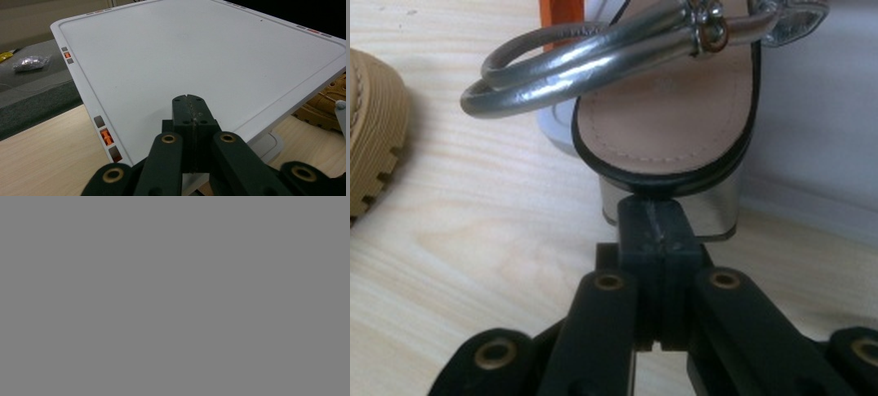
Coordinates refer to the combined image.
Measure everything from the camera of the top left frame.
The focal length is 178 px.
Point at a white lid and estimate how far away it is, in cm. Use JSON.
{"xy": [196, 61], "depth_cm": 16.3}
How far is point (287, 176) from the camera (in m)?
0.053
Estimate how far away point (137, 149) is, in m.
0.088
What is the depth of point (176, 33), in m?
0.202
